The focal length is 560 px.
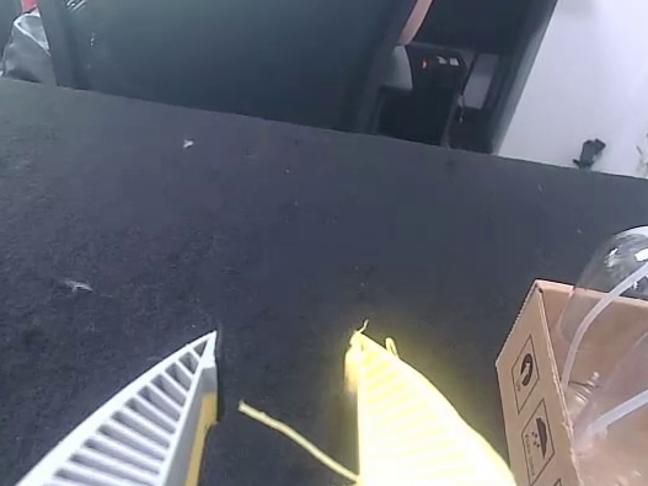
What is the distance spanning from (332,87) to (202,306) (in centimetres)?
39.7

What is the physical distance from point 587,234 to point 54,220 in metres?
0.309

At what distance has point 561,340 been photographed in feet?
0.707

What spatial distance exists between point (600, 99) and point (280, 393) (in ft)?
4.609

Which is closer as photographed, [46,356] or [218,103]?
[46,356]

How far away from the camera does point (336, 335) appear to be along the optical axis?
256 mm

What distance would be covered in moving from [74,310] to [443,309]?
0.174 metres

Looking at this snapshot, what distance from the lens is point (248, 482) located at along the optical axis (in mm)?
197

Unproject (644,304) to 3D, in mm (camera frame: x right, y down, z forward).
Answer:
(103, 20, 189)

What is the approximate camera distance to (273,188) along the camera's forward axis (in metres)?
0.345

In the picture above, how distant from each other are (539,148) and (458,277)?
1298mm

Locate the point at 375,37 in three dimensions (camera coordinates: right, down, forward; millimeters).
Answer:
(51, -204, 567)

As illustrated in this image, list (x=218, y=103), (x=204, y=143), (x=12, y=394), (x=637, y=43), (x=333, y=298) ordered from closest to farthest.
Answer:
(x=12, y=394) → (x=333, y=298) → (x=204, y=143) → (x=218, y=103) → (x=637, y=43)

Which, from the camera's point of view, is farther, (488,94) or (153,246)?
(488,94)

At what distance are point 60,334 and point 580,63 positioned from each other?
1.400 metres

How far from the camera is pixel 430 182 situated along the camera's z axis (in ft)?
1.229

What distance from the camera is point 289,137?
1.304ft

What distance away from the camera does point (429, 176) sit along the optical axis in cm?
38.0

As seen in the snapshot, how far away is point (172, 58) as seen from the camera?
0.592 m

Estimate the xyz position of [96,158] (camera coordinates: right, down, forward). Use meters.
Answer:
(-0.144, -0.054, 0.346)

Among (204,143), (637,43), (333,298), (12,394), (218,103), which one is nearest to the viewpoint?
(12,394)

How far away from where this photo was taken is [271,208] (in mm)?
328

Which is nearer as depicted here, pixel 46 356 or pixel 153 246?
pixel 46 356
